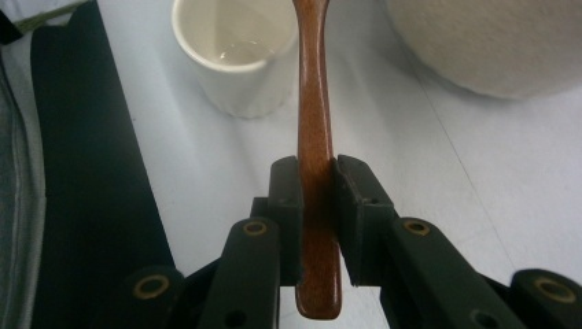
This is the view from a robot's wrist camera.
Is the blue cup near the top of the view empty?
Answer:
The cup near the top is white, not blue.
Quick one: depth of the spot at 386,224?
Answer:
Roughly 7.3 cm.
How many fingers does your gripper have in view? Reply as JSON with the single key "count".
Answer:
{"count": 2}
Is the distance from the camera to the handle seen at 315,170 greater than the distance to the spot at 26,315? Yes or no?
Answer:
No.
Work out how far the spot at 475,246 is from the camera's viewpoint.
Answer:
Roughly 19.5 cm.
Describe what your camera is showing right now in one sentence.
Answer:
A black two-fingered gripper is holding a reddish-brown wooden handle above a white surface, with a small white cup and a rounded cream-coloured object behind it and dark green and grey material on the left.
